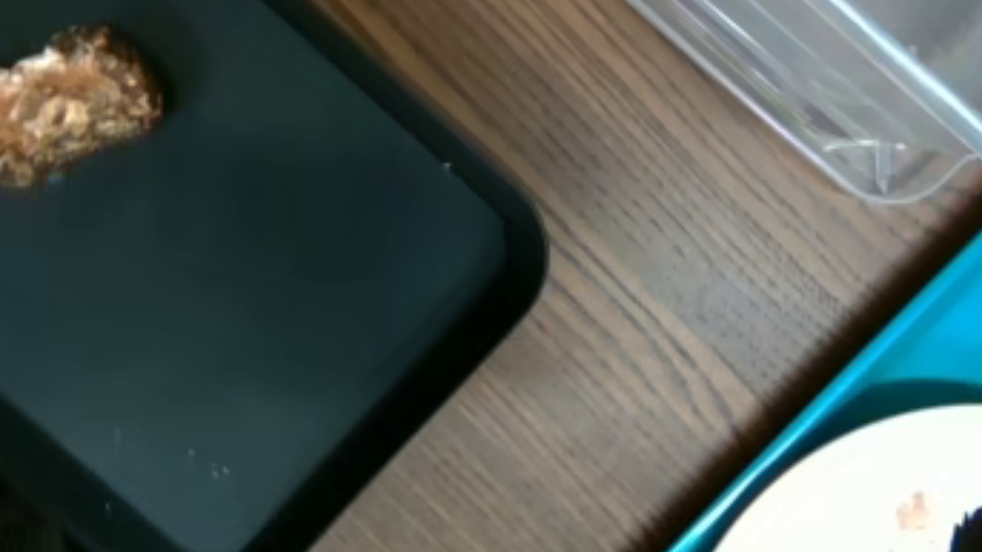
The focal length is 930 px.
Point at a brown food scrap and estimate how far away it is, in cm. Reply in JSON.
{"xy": [27, 115], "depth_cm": 27.2}
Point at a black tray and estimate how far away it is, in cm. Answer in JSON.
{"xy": [153, 344], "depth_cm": 29.6}
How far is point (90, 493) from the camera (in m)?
0.297
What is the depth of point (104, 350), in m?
0.296
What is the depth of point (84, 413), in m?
0.296
